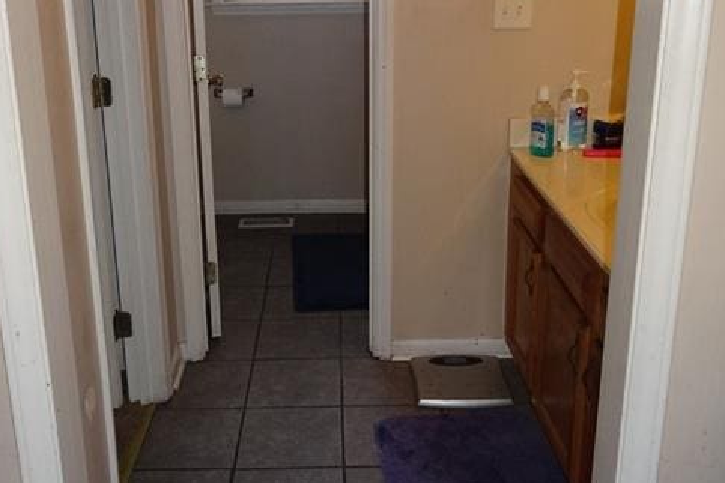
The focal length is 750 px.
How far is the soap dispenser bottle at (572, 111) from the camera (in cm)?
251.0
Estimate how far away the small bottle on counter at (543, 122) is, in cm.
248.6
